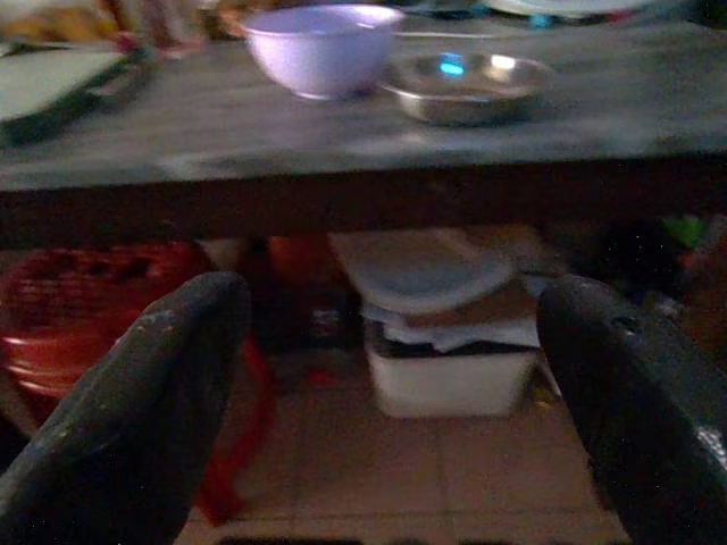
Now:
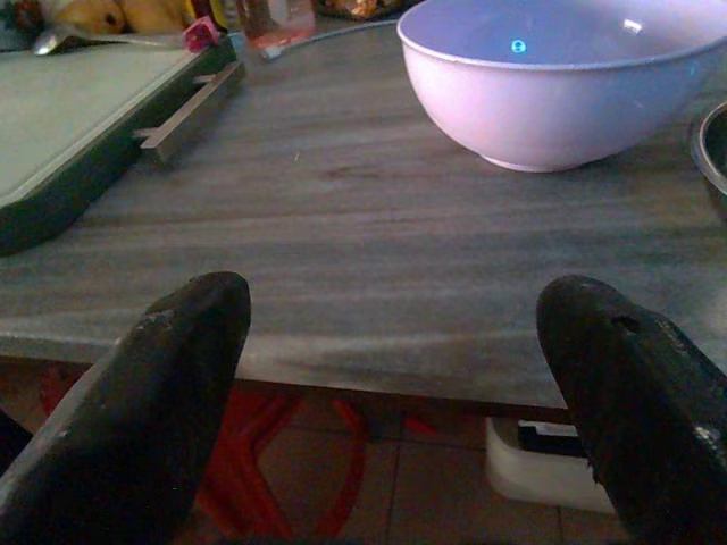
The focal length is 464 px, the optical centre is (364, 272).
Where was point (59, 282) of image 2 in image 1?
[56, 151]
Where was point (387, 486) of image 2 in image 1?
[296, 424]
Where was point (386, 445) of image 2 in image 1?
[294, 393]
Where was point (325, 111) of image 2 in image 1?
[209, 82]
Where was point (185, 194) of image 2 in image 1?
[124, 118]
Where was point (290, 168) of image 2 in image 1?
[187, 105]
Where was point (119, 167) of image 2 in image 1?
[79, 109]
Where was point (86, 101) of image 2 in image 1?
[48, 77]
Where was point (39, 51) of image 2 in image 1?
out of view
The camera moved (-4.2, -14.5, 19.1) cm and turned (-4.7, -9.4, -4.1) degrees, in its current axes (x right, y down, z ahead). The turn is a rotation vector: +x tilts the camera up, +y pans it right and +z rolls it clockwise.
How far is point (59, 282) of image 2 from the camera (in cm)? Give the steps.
Match in image 1: (56, 151)
Lens distortion: small
With the camera's turn undone = (56, 151) rotated by (4.7, 9.4, 4.1) degrees = (159, 104)
Shift in y = 104 - 282 = -178 px
Pixels from centre = 104 - 272 = -168 px
Depth = (focal length · move down - pixels from centre · move ahead) / shift = (464 · (-14.5) - (-168) · 19.1) / (-178) = (-6728 - (-3208.8)) / (-178) = -3519.2 / (-178) = 19.8 cm
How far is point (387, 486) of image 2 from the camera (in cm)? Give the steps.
Match in image 1: (296, 424)
Lens distortion: small
With the camera's turn undone = (296, 424) rotated by (4.7, 9.4, 4.1) degrees = (364, 379)
Shift in y = 379 - 486 = -107 px
Pixels from centre = 379 - 272 = 107 px
Depth = (focal length · move down - pixels from centre · move ahead) / shift = (464 · (-14.5) - 107 · 19.1) / (-107) = (-6728 - 2043.7) / (-107) = -8771.7 / (-107) = 82.0 cm
